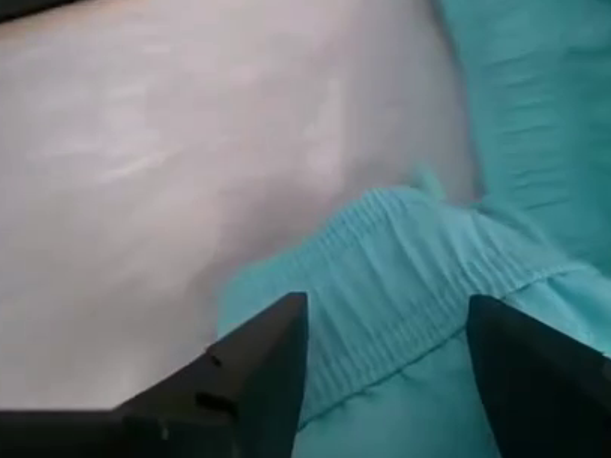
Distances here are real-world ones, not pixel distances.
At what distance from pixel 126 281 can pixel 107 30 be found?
0.07 metres

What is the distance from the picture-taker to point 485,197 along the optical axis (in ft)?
0.65

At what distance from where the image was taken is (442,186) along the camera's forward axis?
199 mm

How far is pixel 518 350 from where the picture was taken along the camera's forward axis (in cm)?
7.8

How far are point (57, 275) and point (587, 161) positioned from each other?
18.8cm

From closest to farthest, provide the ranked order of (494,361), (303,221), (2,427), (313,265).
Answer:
1. (2,427)
2. (494,361)
3. (313,265)
4. (303,221)

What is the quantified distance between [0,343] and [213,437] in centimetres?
10.7

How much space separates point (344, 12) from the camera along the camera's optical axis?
0.631 feet

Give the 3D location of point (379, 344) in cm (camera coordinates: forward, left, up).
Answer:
(11.2, -1.7, -2.7)

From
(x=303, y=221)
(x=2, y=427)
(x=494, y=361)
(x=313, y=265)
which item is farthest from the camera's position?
(x=303, y=221)

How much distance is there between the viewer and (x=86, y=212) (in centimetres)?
14.4

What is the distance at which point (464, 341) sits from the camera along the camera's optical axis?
0.11 m

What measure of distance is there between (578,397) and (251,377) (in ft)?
0.14

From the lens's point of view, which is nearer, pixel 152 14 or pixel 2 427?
pixel 2 427

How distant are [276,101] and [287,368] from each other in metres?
0.11

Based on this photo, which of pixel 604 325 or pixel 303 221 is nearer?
pixel 604 325

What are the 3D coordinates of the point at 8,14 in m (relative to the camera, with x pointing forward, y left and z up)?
(0.135, 0.079, 0.058)

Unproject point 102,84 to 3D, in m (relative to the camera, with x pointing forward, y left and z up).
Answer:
(0.148, 0.060, 0.043)

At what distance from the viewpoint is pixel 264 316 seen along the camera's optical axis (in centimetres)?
9.1

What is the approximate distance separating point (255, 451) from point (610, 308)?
91mm

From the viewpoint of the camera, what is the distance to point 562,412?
6.6 centimetres

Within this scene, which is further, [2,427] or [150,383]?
[150,383]

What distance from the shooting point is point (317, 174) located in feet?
0.58
